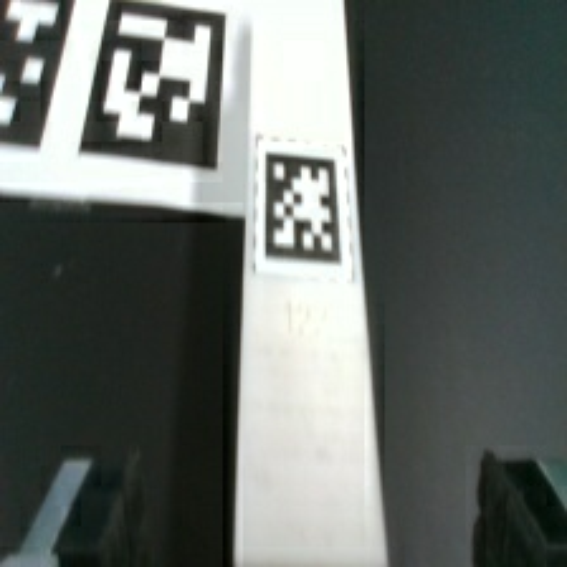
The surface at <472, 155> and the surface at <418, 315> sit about 5.3cm from each other.
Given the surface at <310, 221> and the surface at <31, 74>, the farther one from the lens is the surface at <31, 74>.
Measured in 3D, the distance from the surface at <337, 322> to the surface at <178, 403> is 5.1cm.
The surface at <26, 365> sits 11.5cm from the camera.
